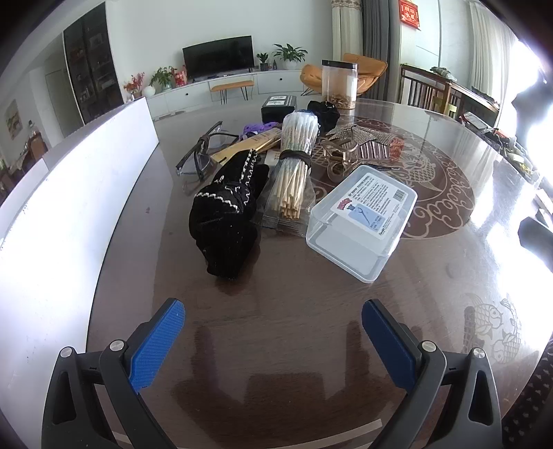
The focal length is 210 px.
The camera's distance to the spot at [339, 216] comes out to 12.9 centimeters.
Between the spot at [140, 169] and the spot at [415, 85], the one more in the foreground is the spot at [140, 169].
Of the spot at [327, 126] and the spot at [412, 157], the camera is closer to the spot at [412, 157].
